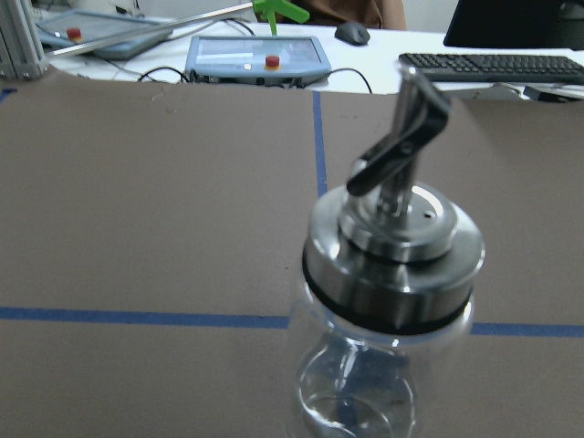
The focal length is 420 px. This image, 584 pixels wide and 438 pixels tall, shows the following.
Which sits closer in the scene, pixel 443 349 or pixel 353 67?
pixel 443 349

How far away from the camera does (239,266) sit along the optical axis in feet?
1.086

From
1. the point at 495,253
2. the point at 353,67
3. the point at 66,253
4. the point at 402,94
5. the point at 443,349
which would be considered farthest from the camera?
the point at 353,67

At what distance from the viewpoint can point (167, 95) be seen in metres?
0.561

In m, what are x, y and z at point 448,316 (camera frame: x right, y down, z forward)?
(0.048, 0.030, 0.130)

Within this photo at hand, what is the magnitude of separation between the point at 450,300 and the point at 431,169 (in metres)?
0.357

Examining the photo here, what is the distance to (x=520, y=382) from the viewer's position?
10.56 inches

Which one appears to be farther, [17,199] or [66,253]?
[17,199]

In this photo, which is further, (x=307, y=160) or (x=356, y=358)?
(x=307, y=160)

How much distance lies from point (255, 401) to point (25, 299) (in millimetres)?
179

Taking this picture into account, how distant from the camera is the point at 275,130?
1.653ft

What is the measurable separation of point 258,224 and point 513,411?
23.0cm

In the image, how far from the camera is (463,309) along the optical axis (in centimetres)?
13.2

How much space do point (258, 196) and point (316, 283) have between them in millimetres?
272

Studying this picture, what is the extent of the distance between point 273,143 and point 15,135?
28.2 cm

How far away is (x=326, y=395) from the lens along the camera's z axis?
0.170 metres

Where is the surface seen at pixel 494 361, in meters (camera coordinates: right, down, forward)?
(0.133, 0.096, 0.279)

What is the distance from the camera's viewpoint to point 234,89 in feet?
1.928

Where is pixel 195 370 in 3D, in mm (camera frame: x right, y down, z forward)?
(-60, 95, 262)

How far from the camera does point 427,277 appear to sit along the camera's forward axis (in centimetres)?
12.4

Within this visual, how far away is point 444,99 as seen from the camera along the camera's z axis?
103mm

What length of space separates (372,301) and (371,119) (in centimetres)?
44.8

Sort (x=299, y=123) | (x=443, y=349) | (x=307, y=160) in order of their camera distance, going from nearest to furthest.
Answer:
1. (x=443, y=349)
2. (x=307, y=160)
3. (x=299, y=123)
